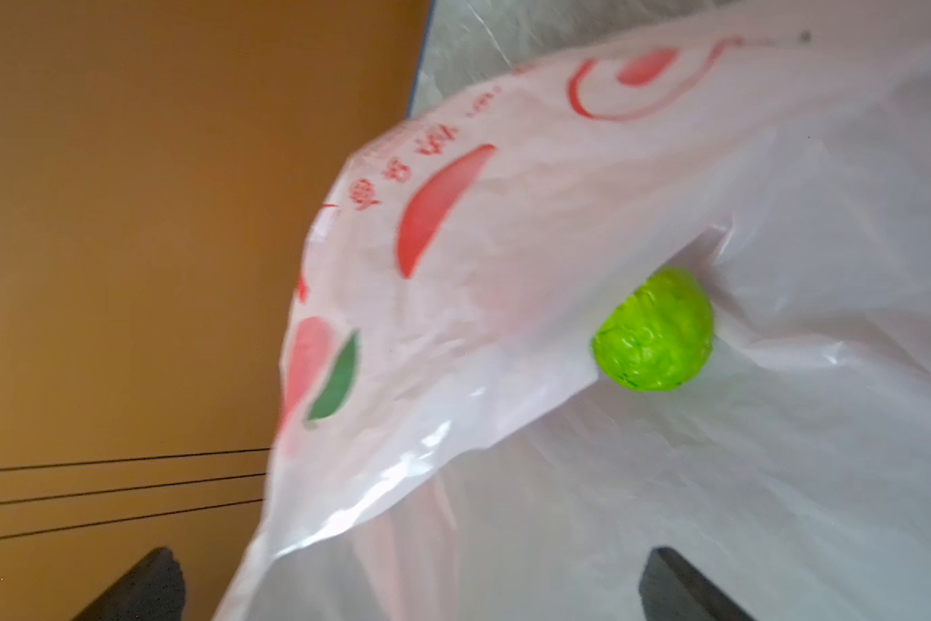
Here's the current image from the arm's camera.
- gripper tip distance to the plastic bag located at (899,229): 26.7 cm
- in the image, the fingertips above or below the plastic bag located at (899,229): below
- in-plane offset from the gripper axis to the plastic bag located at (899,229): right by 22.6 cm / up by 2.4 cm
